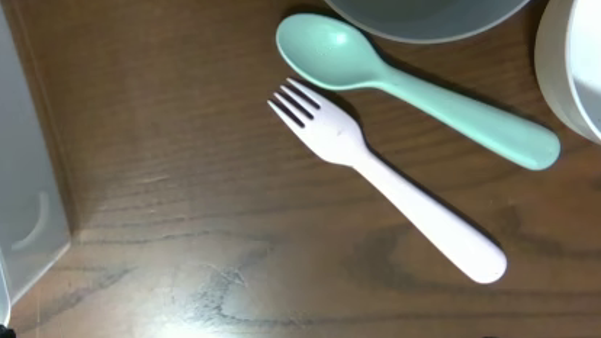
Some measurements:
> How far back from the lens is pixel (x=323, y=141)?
I'd say 252 mm.
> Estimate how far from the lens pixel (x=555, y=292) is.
Approximately 281 mm.
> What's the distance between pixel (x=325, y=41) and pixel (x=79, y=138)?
About 141 mm apart.
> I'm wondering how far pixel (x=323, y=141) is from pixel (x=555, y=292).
roughly 159 mm
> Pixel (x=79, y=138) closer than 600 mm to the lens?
yes
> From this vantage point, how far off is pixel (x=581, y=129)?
The depth is 247 mm.
